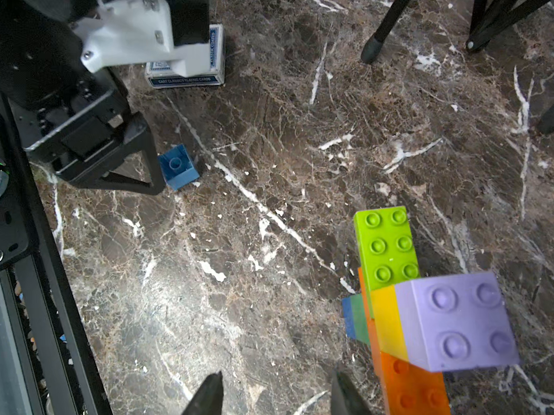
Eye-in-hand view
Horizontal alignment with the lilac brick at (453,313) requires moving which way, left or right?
The side of the gripper that the lilac brick at (453,313) is on is the right.
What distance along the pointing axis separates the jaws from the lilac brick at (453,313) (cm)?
The forward offset of the lilac brick at (453,313) from the gripper's fingertips along the approach axis is 1.4 centimetres.
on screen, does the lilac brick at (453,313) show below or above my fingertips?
The lilac brick at (453,313) appears above the fingertips in the picture.
